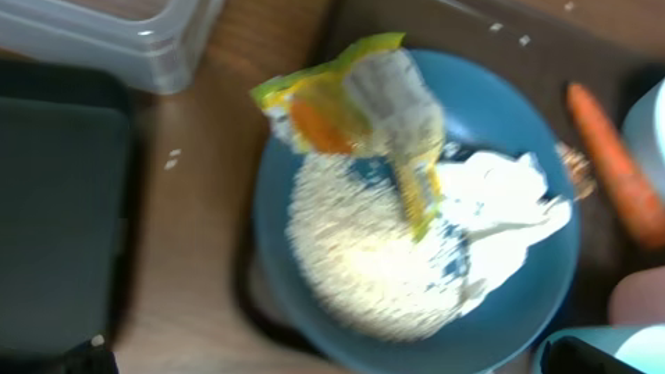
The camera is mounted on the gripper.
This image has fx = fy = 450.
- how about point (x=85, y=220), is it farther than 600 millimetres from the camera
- No
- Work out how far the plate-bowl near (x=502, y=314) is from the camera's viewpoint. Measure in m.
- 0.28 metres
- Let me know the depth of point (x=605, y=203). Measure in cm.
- 34 centimetres
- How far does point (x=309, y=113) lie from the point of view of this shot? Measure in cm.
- 25 centimetres
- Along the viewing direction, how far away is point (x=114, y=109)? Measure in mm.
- 296 millimetres
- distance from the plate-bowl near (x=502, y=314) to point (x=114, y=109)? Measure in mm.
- 283 millimetres
